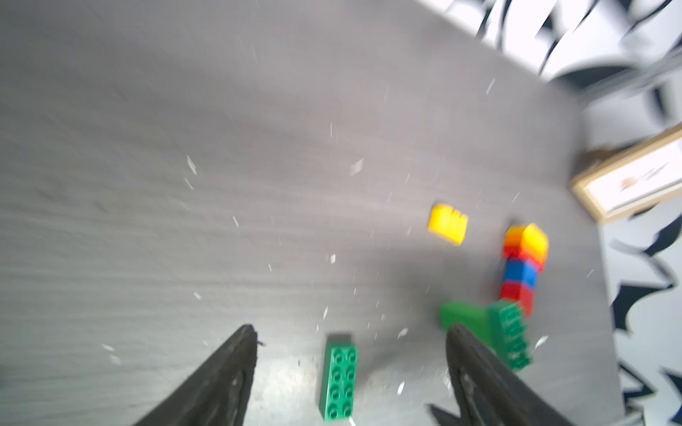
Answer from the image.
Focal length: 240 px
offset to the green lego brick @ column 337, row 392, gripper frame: 10 mm to the left; 185 mm down; 75 mm forward
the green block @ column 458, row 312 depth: 304 mm
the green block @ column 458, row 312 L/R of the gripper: right
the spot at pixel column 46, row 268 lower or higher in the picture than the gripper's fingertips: higher
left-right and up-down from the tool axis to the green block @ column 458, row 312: 142 mm to the right; 165 mm down
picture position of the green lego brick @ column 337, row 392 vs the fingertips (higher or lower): lower
